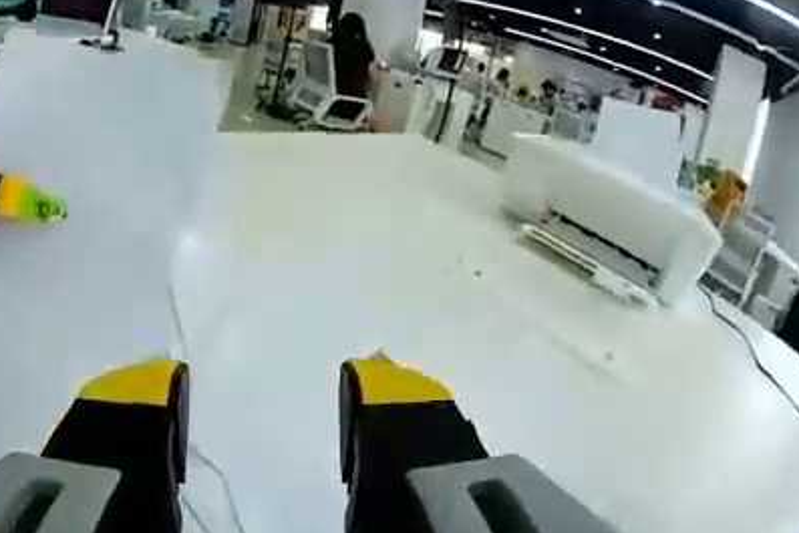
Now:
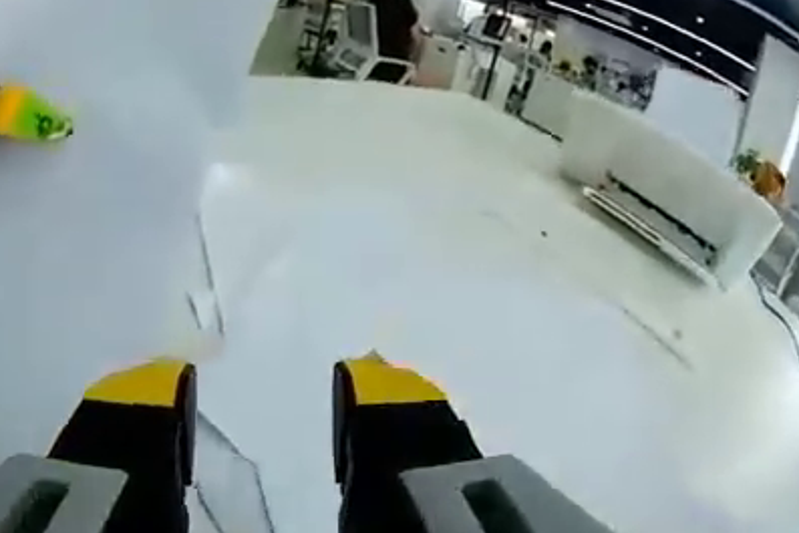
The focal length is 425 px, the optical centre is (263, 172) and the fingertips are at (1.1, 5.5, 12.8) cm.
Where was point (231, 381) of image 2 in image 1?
[207, 414]
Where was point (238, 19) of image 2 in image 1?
[201, 109]
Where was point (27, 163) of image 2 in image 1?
[25, 239]
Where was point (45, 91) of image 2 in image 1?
[41, 180]
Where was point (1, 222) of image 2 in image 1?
[7, 291]
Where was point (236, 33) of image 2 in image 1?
[200, 121]
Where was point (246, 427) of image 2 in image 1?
[219, 448]
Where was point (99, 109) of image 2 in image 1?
[86, 192]
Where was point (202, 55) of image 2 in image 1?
[171, 139]
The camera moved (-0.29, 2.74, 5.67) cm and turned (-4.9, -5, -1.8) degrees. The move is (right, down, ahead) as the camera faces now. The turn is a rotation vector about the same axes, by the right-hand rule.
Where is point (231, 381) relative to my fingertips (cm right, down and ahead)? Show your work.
Match in image 1: (207, 414)
Lens distortion: too large to triangulate
Depth by eye ≈ 17.6 cm
Right of the camera ≈ -1.4 cm
Down from the camera ≈ 9.5 cm
From the fingertips = (right, down, depth) − fingertips = (-1.4, 9.5, 17.6) − (1.1, 5.5, 12.8) = (-2.5, 4.0, 4.8) cm
Between the fingers? no
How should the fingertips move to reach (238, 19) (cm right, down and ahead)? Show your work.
Match in image 1: (201, 109)
Lens distortion: too large to triangulate
Depth by eye ≈ 20.6 cm
Right of the camera ≈ -1.3 cm
Down from the camera ≈ -7.8 cm
From the fingertips = (right, down, depth) − fingertips = (-1.3, -7.8, 20.6) − (1.1, 5.5, 12.8) = (-2.4, -13.3, 7.8) cm
Between the fingers? no
